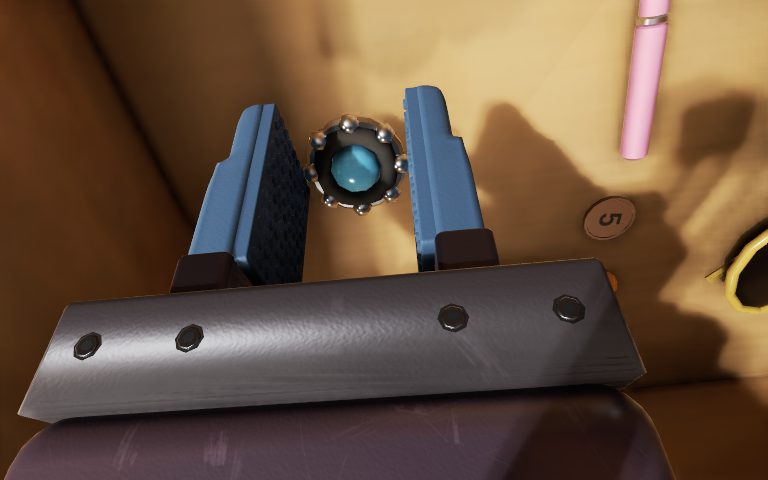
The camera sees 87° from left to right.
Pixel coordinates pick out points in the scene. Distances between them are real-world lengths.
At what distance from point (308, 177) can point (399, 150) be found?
0.031 m

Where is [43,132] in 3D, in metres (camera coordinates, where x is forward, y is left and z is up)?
(0.123, 0.104, 0.033)

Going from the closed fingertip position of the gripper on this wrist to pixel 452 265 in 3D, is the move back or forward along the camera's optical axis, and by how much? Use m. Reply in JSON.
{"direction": "back", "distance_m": 0.052}

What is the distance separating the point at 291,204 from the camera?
0.388 feet

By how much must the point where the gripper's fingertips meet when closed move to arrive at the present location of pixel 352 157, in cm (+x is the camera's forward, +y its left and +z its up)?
(0.2, 0.0, -0.3)

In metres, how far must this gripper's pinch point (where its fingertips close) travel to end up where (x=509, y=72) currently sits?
0.073

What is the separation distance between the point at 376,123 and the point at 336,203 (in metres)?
0.031

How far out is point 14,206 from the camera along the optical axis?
111 millimetres

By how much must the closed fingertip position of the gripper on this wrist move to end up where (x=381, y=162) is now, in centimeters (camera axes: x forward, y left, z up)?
(0.5, -0.9, -0.4)

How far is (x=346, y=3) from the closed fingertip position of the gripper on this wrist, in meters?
0.055

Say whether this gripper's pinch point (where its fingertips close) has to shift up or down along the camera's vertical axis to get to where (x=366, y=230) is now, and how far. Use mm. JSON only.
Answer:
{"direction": "down", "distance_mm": 25}

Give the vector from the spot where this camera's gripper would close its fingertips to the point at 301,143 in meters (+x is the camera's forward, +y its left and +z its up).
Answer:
(0.043, 0.024, 0.011)

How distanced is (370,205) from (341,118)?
0.032m

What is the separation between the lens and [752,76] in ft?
0.509

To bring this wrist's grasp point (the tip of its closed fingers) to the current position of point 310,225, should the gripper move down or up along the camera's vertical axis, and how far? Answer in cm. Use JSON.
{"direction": "down", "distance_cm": 2.3}

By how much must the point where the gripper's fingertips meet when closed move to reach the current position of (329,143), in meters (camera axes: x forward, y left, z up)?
(0.001, 0.007, 0.001)

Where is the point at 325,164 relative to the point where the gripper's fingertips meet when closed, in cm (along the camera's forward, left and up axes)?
(0.5, 0.9, -0.5)

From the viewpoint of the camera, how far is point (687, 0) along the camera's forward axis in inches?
5.56

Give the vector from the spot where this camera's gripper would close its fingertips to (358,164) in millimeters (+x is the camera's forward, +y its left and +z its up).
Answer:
(3, -2, -5)

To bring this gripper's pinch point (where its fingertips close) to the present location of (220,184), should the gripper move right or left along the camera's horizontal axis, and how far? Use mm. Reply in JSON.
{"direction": "left", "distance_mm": 28}
